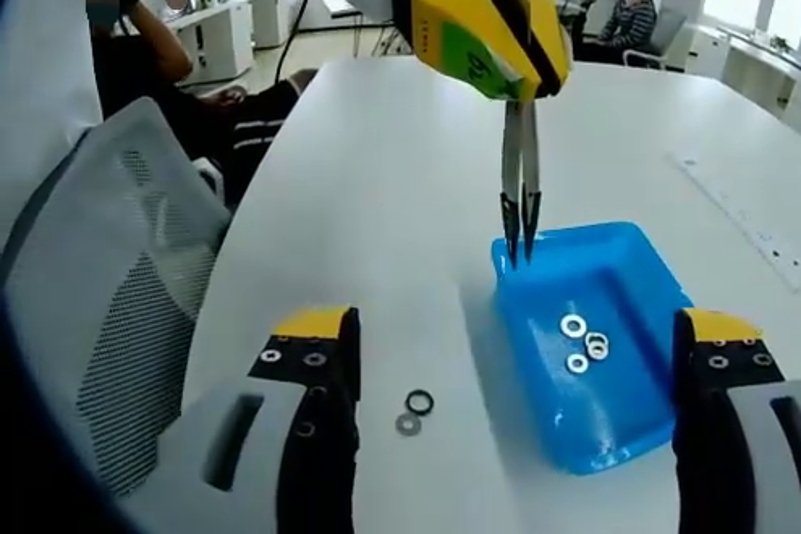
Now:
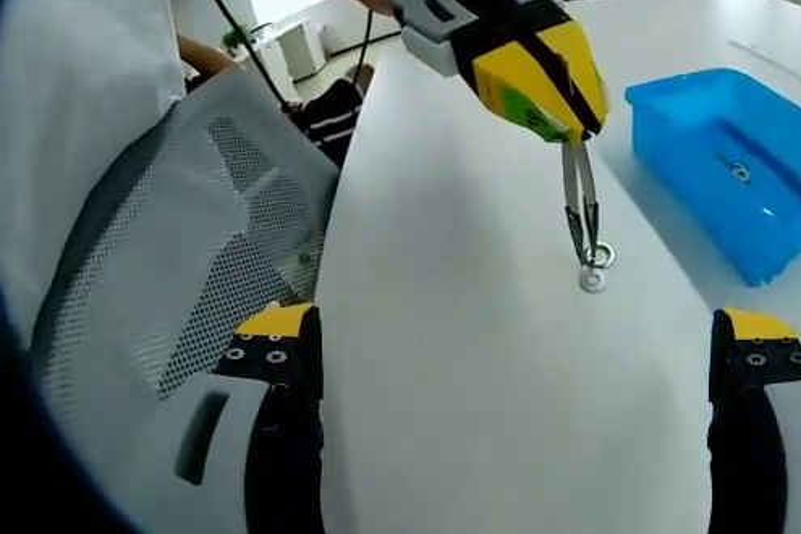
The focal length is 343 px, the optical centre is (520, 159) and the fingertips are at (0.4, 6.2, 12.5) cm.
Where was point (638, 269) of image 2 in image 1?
[455, 430]
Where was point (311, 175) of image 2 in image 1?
[205, 217]
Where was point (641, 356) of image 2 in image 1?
[440, 528]
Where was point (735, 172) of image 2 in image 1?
[591, 346]
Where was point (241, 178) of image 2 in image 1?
[143, 211]
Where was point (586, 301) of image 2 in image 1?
[400, 442]
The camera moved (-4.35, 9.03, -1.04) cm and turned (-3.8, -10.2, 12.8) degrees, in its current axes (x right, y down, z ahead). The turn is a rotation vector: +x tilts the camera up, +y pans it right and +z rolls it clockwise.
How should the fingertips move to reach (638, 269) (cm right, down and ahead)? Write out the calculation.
In image 1: (455, 430)
Lens distortion: too large to triangulate
Depth by eye ≈ 17.9 cm
Right of the camera ≈ 6.7 cm
Down from the camera ≈ 6.3 cm
Offset = (right, down, depth) - fingertips = (6.7, 6.3, 17.9) - (0.4, 6.2, 12.5) = (6.3, 0.1, 5.4) cm
Would the fingertips close on that exact spot? no
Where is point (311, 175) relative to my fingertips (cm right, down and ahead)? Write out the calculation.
In image 1: (205, 217)
Lens distortion: too large to triangulate
Depth by eye ≈ 28.7 cm
Right of the camera ≈ -20.2 cm
Down from the camera ≈ 1.6 cm
Offset = (right, down, depth) - fingertips = (-20.2, 1.6, 28.7) - (0.4, 6.2, 12.5) = (-20.6, -4.6, 16.2) cm
Would the fingertips close on that exact spot? no
